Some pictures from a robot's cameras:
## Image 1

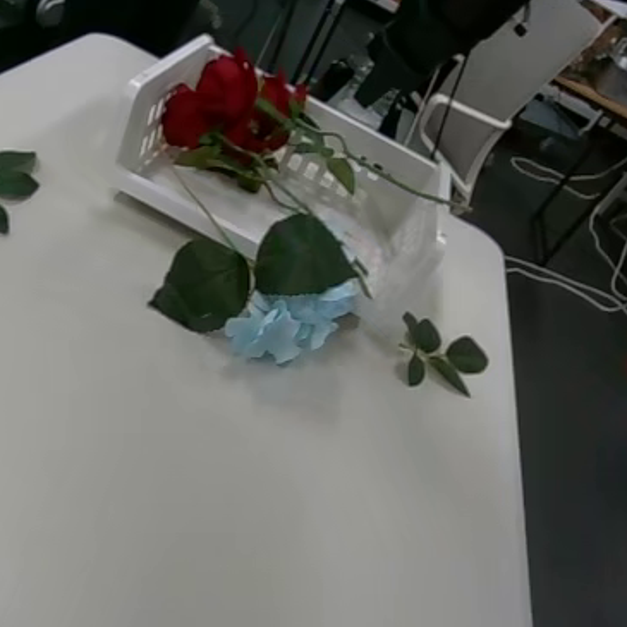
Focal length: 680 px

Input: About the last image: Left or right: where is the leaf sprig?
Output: left
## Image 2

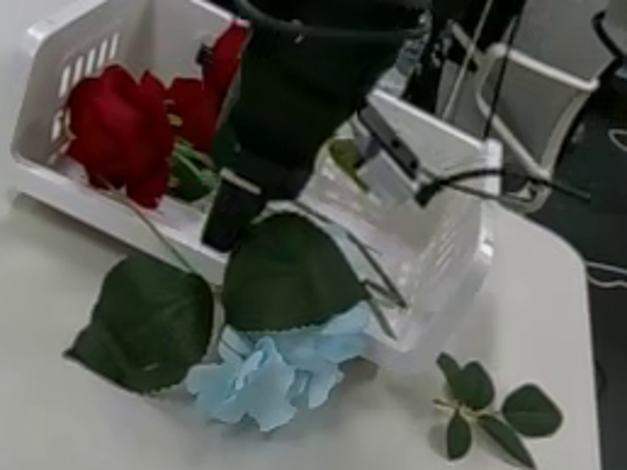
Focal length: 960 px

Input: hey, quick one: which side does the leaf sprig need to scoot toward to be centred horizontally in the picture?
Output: left
